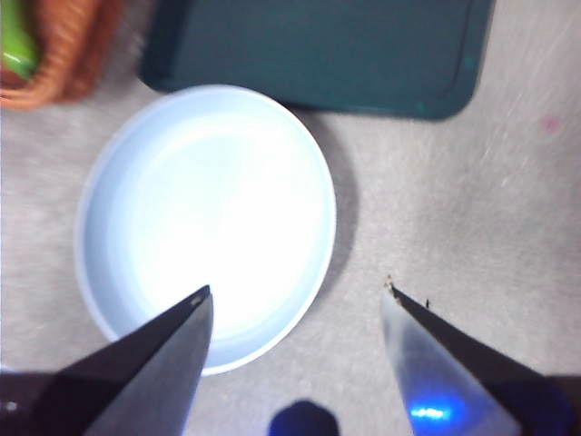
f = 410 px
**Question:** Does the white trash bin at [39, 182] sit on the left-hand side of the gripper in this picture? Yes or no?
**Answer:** White trash bin not found.

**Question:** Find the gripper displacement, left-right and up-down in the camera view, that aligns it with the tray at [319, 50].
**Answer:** 1.6 centimetres right; 7.7 centimetres up.

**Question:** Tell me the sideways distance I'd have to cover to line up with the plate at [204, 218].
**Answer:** 7.0 centimetres left.

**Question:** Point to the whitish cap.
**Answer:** Can't see any whitish cap.

